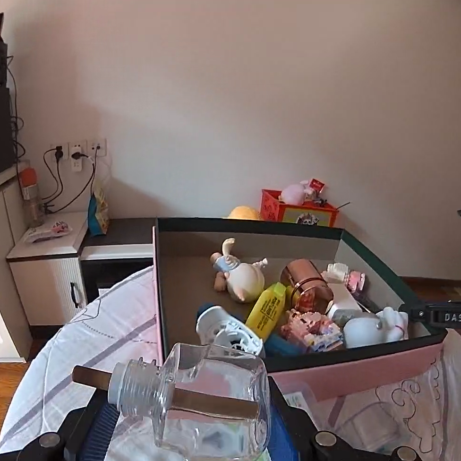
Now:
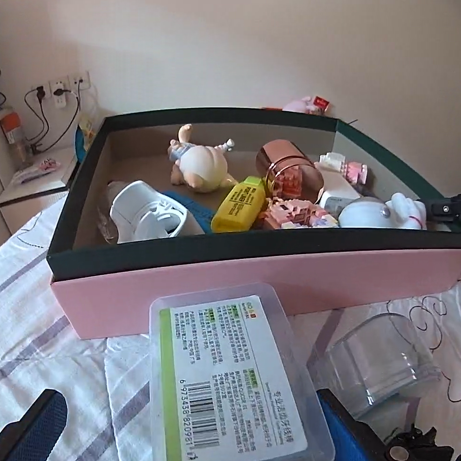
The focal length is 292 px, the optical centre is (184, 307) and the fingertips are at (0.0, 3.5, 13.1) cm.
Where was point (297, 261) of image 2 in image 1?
[320, 370]
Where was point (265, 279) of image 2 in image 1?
[301, 382]
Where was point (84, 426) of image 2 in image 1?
out of view
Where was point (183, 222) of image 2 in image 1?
[247, 339]
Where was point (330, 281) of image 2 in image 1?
[340, 380]
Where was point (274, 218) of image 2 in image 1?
[298, 331]
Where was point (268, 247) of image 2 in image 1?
[304, 362]
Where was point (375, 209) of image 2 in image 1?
[372, 324]
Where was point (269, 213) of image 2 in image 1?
[293, 326]
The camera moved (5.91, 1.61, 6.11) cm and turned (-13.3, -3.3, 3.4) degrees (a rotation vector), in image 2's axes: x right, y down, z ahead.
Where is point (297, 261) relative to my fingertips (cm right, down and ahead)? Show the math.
In image 1: (320, 370)
Lens distortion: too large to triangulate
Depth ≈ 12.5 cm
Right of the camera ≈ 5.1 cm
Down from the camera ≈ -2.1 cm
Offset = (right, down, depth) - fingertips = (5.1, -2.1, 12.5) - (0.0, 3.5, 13.1) = (5.1, -5.6, -0.6) cm
Between the fingers? no
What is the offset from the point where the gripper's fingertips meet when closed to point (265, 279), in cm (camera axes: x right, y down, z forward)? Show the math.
In image 1: (301, 382)
Lens distortion: too large to triangulate
Depth ≈ 13.1 cm
Right of the camera = (x - centre x) × depth / focal length = (265 - 184) × 13.1 / 292 = 3.6 cm
Down from the camera = (y - centre y) × depth / focal length = (279 - 307) × 13.1 / 292 = -1.3 cm
Offset = (right, down, depth) - fingertips = (3.6, -1.3, 13.1) - (0.0, 3.5, 13.1) = (3.6, -4.8, 0.0) cm
Between the fingers? no
